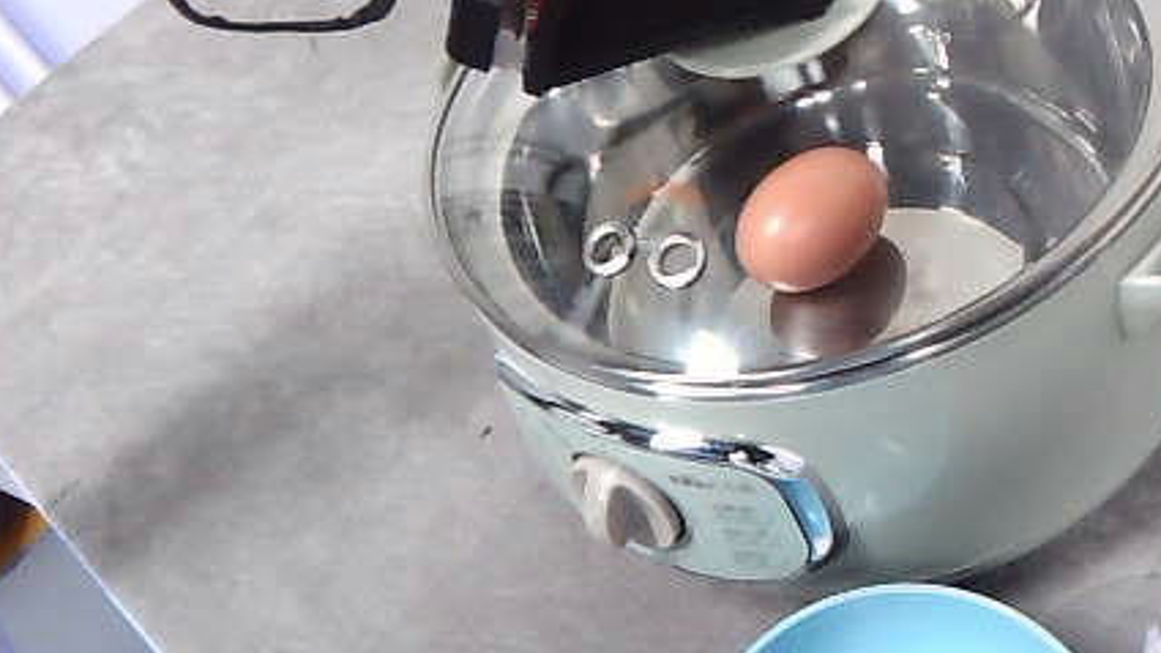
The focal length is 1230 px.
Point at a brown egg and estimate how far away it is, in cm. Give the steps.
Pixel: (812, 217)
Edge pixels: (753, 278), (871, 160)
Size in pixels = √((871 − 753)² + (278 − 160)²) = 167 px
True size ≈ 5.7 cm
Depth = focal length × true size / size in pixels = 1230 × 5.7 / 167 = 42.0 cm
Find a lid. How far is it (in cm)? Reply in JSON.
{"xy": [1025, 75], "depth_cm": 42.2}
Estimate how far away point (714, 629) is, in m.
0.44
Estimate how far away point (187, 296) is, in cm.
62.3
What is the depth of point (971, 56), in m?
0.43
